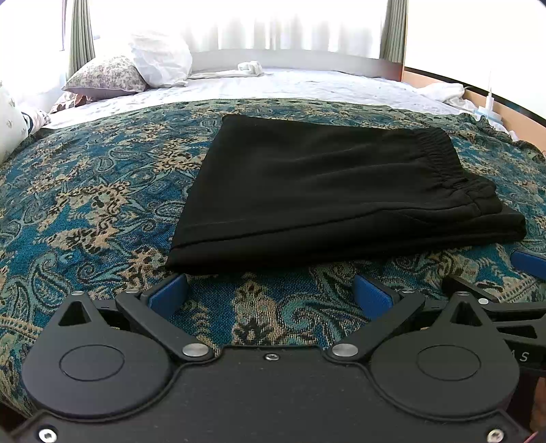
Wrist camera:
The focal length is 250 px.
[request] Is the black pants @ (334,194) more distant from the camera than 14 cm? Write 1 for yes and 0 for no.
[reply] 1
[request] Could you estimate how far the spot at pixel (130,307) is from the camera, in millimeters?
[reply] 77 mm
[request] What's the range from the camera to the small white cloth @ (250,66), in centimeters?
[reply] 113.5 cm
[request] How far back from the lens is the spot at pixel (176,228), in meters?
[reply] 0.173 m
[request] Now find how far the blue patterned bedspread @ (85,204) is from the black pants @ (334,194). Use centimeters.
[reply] 24.9 cm
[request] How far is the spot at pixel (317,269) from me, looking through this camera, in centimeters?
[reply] 16.1 cm
